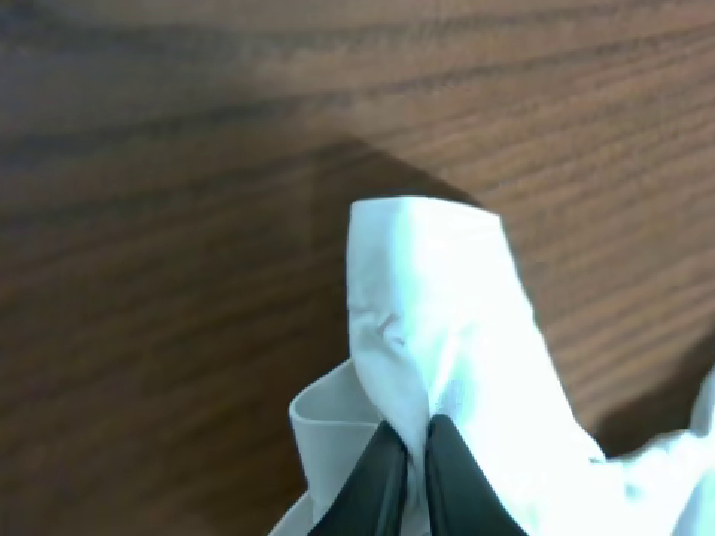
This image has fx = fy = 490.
From the viewpoint of this photo, the spot at pixel column 194, row 209 is 4.2 inches away.
Measured in 3D, the distance from the spot at pixel column 431, row 79 to the spot at pixel column 11, row 264 is 3.8 inches.
Along the camera's viewing axis, the spot at pixel column 671, row 503 is 4.6 inches out.
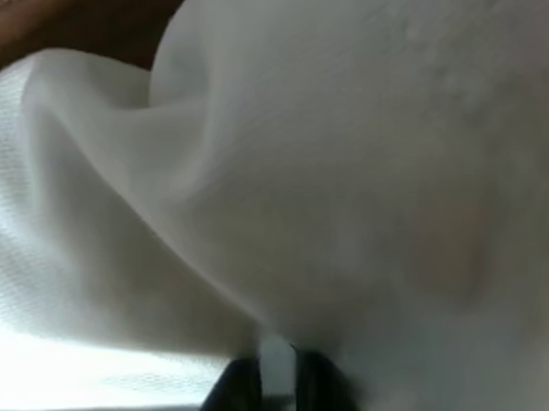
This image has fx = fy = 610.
From the viewpoint of this photo, the spot at pixel column 446, row 327 is 3.4 inches away.
Measured in 3D, the distance from the spot at pixel column 114, row 378 to the spot at pixel column 348, row 23 is 2.7 inches.
Along the camera's viewing axis, the spot at pixel column 412, row 219 is 3.3 inches out.
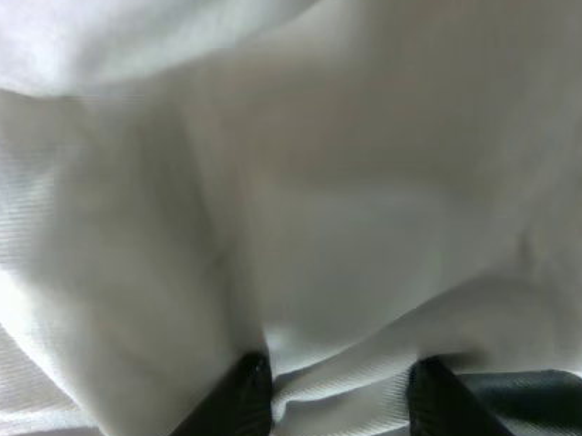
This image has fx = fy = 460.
From the viewpoint of this photo, the spot at pixel column 257, row 160 is 3.2 inches away.
Measured in 3D, the distance from the spot at pixel column 475, row 331 to the spot at pixel column 242, row 358 is 1.8 inches.
Along the camera's viewing axis, the spot at pixel column 475, row 331 is 3.3 inches out.
